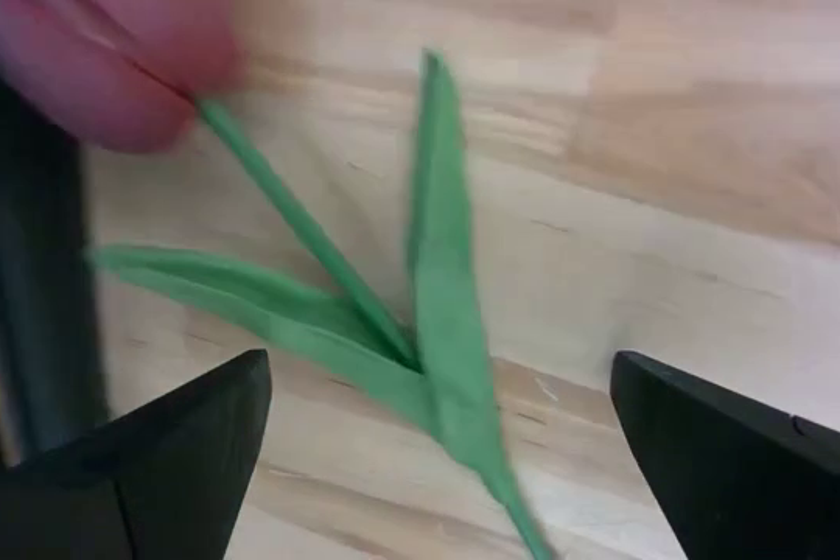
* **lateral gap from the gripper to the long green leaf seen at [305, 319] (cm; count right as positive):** -3.4
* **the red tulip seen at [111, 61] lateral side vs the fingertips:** left
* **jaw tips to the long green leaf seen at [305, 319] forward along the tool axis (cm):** 2.4
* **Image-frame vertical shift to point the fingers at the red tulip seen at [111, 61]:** up
